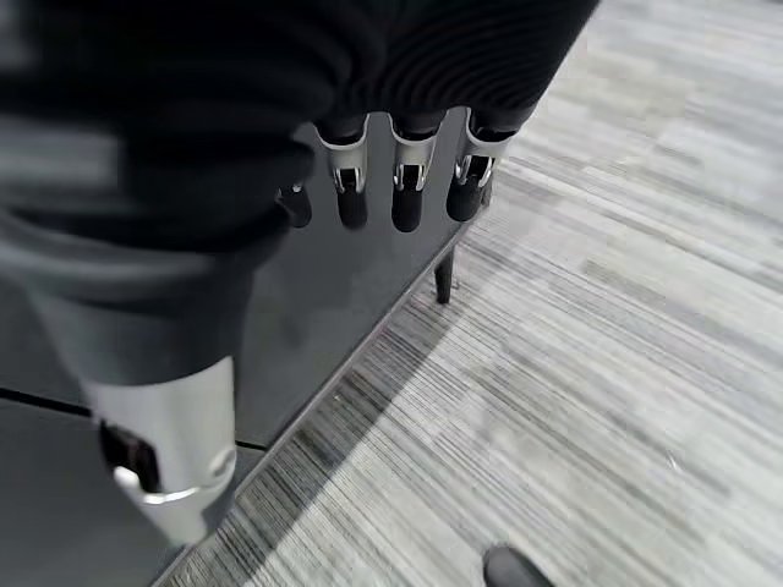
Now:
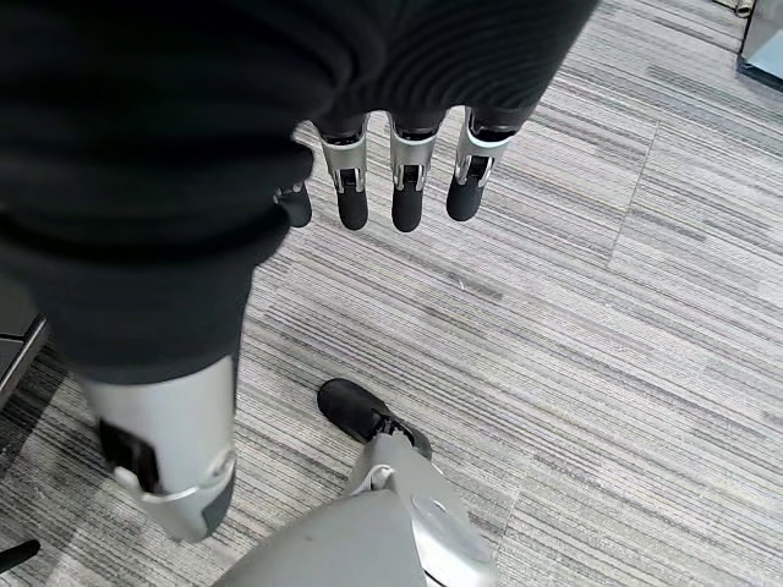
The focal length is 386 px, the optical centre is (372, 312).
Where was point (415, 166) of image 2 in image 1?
on the gripper
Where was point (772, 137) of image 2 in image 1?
out of view
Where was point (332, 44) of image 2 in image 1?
on the gripper
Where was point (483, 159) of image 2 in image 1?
on the gripper
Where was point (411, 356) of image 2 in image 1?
[598, 536]
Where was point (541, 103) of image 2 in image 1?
[765, 270]
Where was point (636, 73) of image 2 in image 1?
out of view
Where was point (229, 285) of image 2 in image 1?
on the gripper
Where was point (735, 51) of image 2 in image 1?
out of view
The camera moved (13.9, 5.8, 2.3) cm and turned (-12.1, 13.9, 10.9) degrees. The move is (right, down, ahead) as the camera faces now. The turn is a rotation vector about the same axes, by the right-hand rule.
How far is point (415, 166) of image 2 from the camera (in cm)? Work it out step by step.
Match in image 1: it moves with the camera, so can't triangulate
Estimated depth: about 16.0 cm
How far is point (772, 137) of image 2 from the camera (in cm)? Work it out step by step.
Match in image 1: out of view, so can't triangulate
Estimated depth: about 69.0 cm
